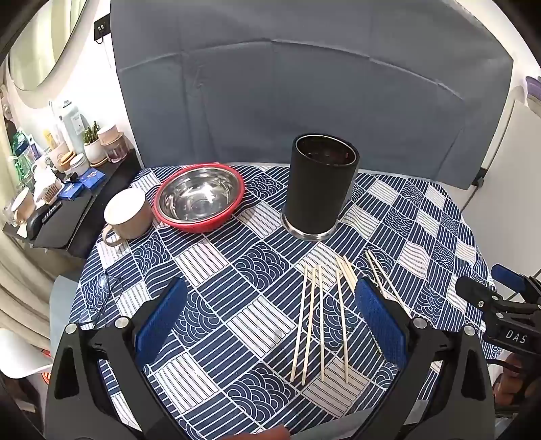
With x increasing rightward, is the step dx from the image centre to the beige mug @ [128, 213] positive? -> no
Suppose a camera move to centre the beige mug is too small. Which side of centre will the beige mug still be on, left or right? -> left
